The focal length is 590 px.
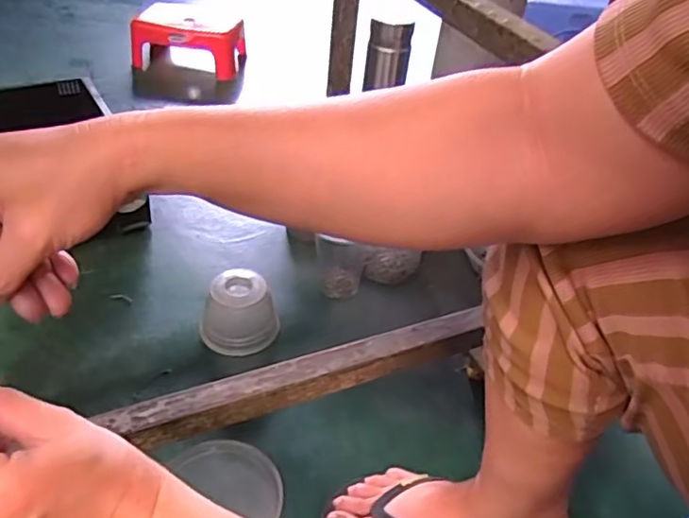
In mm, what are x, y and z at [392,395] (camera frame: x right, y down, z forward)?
(60, 170, 739)

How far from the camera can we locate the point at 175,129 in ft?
0.924

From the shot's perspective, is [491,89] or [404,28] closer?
[491,89]

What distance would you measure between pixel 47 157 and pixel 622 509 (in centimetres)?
64.8

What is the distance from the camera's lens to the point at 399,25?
1054 mm

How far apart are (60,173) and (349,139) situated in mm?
136

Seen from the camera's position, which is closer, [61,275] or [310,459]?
[61,275]

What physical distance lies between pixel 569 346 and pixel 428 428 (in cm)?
39.6

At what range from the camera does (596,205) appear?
272 mm

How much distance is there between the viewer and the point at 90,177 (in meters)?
0.274

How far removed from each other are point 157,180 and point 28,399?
0.125 metres

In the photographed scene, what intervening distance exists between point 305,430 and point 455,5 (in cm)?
48.6

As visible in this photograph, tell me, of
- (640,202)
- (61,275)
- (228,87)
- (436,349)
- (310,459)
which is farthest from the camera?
(228,87)

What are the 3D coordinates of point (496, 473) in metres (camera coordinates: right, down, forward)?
(0.127, 0.179, 0.494)

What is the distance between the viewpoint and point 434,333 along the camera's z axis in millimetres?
594

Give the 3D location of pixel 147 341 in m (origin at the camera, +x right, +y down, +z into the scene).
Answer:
(-0.254, 0.107, 0.764)

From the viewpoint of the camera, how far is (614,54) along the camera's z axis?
238 millimetres

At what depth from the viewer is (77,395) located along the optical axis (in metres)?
0.684

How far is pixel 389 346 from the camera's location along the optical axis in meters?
0.573

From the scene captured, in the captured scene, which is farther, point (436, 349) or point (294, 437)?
point (294, 437)

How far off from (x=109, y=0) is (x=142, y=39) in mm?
537

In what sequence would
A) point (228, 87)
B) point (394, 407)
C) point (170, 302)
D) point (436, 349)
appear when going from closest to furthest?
point (436, 349)
point (394, 407)
point (170, 302)
point (228, 87)

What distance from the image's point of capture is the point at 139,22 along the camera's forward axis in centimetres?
133.1
